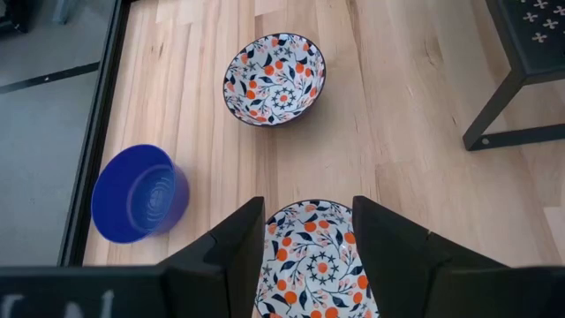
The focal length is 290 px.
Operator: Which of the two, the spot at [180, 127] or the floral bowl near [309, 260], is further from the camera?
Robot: the spot at [180, 127]
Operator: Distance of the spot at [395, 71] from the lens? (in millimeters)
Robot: 338 mm
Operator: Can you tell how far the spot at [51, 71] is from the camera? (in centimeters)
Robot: 200.7 cm
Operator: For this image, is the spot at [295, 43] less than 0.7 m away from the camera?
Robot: yes
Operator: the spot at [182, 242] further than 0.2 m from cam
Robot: yes
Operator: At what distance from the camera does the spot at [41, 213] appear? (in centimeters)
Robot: 160.9 cm
